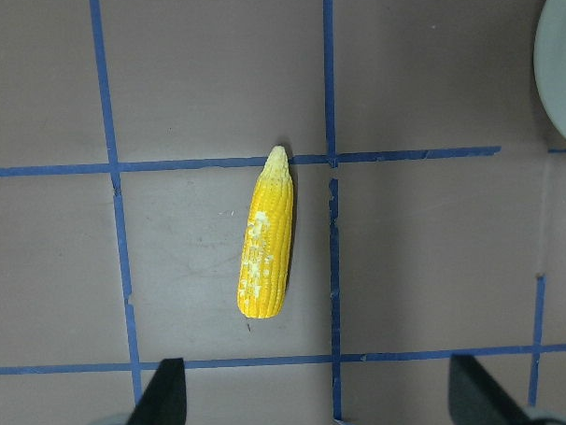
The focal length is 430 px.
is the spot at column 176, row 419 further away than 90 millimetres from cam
Yes
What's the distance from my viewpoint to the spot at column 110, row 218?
482 millimetres
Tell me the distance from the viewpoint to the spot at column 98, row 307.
503 millimetres
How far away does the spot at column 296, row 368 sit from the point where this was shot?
521 millimetres
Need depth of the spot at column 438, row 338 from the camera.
515 millimetres
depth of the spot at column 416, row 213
485 millimetres
